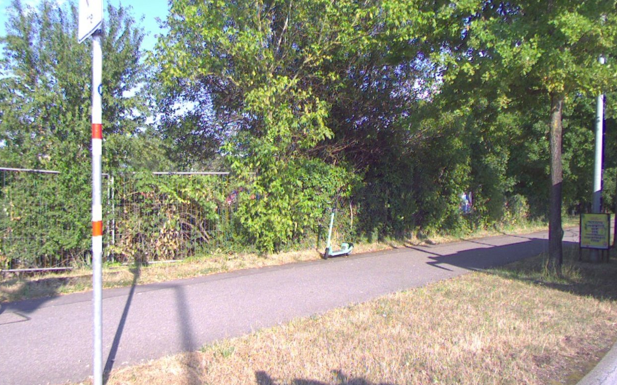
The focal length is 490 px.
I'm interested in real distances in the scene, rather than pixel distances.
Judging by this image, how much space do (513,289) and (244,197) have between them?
528cm

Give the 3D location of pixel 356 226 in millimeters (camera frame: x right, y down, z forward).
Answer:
(1277, 909, 13675)

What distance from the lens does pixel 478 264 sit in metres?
11.5

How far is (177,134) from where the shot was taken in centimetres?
1213

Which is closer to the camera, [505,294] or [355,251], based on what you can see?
[505,294]

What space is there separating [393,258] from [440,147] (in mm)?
6909

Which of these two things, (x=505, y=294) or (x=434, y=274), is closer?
(x=505, y=294)

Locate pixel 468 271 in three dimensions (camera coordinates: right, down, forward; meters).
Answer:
(3.14, 1.52, 10.16)

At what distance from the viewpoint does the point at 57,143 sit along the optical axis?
28.4 feet

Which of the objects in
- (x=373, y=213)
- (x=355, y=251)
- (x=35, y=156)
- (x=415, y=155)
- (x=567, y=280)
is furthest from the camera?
(x=415, y=155)

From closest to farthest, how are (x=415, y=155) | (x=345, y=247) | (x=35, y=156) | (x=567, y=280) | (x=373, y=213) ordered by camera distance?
(x=35, y=156) → (x=567, y=280) → (x=345, y=247) → (x=373, y=213) → (x=415, y=155)

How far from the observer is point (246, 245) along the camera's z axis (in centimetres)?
1062

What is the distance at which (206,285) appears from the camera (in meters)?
7.38

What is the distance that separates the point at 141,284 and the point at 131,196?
12.8ft

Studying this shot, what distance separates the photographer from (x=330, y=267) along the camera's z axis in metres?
9.75

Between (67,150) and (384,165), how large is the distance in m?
9.57

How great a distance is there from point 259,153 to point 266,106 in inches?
43.3

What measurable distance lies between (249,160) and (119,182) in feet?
9.34

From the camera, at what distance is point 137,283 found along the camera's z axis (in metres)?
7.27

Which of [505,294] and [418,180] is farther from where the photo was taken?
[418,180]

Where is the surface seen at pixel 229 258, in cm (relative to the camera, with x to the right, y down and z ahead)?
(-157, 127, 958)

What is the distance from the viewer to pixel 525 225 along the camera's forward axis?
27343mm

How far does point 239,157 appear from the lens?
1045cm
